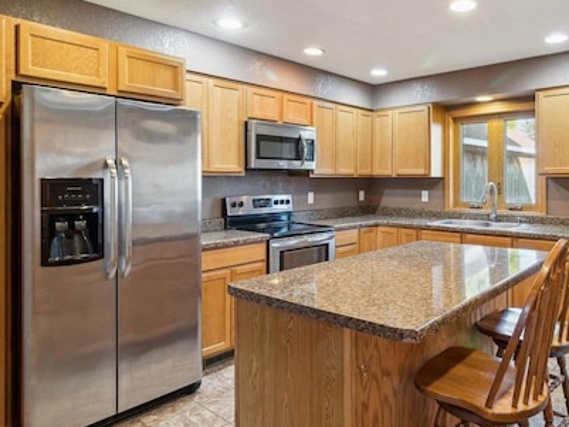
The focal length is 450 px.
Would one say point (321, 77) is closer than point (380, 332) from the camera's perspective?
No

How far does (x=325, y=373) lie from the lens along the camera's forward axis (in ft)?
4.83

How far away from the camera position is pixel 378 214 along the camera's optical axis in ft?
17.1

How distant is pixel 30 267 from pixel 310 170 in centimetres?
248

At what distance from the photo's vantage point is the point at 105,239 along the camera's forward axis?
2.46m

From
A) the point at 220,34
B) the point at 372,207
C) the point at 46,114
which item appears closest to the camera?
the point at 46,114

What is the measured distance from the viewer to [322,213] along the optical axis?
15.7ft

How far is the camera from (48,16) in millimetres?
2807

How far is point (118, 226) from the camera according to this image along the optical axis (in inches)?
98.2

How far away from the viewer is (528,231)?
3.33m

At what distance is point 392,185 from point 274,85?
76.2 inches

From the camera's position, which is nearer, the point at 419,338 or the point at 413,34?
the point at 419,338

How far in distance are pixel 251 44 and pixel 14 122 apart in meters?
1.87

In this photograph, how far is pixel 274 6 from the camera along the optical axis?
2.83 metres

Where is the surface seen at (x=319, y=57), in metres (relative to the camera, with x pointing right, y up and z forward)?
(0.33, 1.40, 3.95)

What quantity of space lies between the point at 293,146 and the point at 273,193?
52 cm

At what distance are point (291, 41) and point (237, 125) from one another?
31.3 inches

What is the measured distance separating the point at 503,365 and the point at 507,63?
337 centimetres

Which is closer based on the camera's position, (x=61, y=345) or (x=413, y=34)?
(x=61, y=345)

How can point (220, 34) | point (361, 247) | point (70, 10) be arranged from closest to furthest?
point (70, 10)
point (220, 34)
point (361, 247)

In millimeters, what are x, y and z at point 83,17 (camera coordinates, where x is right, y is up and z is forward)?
(-1218, 1211, 2934)

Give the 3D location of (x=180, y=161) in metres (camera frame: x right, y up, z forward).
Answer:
(-0.59, 0.31, 2.74)

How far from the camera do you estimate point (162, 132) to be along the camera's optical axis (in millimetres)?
2673
